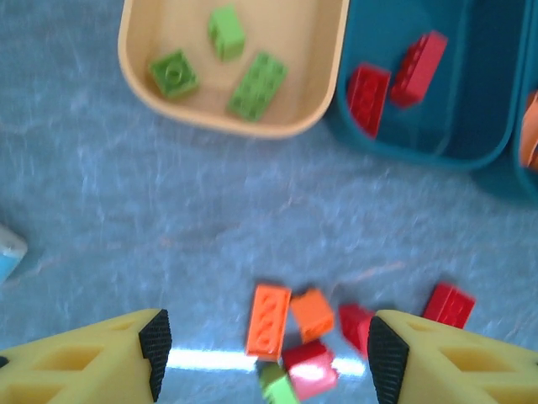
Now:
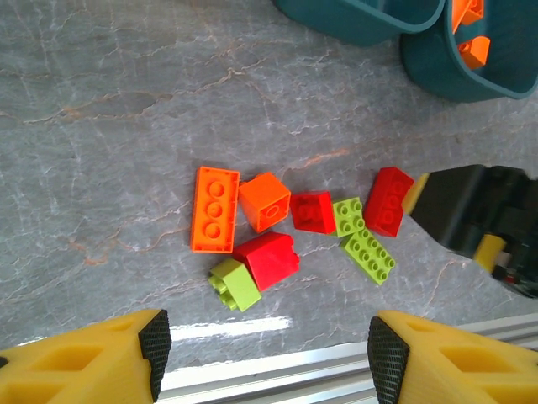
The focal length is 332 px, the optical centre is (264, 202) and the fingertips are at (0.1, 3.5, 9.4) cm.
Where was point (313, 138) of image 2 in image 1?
[367, 253]
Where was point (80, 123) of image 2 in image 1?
[170, 249]
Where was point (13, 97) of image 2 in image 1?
[127, 233]
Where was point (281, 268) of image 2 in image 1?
[320, 383]
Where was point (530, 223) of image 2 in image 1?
out of view
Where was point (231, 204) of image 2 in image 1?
[281, 317]
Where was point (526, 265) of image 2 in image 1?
out of view
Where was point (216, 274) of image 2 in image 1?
[264, 378]
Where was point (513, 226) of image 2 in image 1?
out of view
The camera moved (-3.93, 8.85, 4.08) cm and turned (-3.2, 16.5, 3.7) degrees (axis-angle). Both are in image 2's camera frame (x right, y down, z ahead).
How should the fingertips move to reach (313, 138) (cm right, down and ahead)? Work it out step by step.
Match in image 1: (367, 253)
Lens distortion: small
Without the rotation = (367, 253) rotated by (3.2, -16.5, -3.7) degrees = (270, 229)
Shift in y = 229 - 138 = 91 px
Pixels from centre = 229 - 202 = 27 px
Depth = (focal length × move down - pixels from centre × move ahead) / shift = (332 × 8.85 - 27 × 4.08) / 91 = (2938.2 - 110.16) / 91 = 2828.04 / 91 = 31.1 cm
Right of the camera = (x - centre x) × depth / focal length = (313 - 264) × 31.1 / 332 = 4.6 cm
Down from the camera = (y - centre y) × depth / focal length = (138 - 202) × 31.1 / 332 = -6.0 cm
Offset = (right, down, depth) - fingertips = (4.6, -6.0, 31.1) - (0.1, 3.5, 9.4) = (4.5, -9.5, 21.7) cm
Between the fingers? no
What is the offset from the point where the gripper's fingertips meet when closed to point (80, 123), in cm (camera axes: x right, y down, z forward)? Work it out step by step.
Match in image 1: (170, 249)
Lens distortion: small
Without the rotation = (170, 249) rotated by (3.2, -16.5, -3.7) degrees = (59, 245)
Shift in y = 245 - 123 = 122 px
Pixels from centre = 245 - 202 = 43 px
Depth = (focal length × move down - pixels from centre × move ahead) / shift = (332 × 8.85 - 43 × 4.08) / 122 = (2938.2 - 175.44) / 122 = 2762.76 / 122 = 22.6 cm
Right of the camera ≈ -12.7 cm
Down from the camera ≈ -5.5 cm
Offset = (right, down, depth) - fingertips = (-12.7, -5.5, 22.6) - (0.1, 3.5, 9.4) = (-12.8, -9.0, 13.2) cm
Between the fingers? no
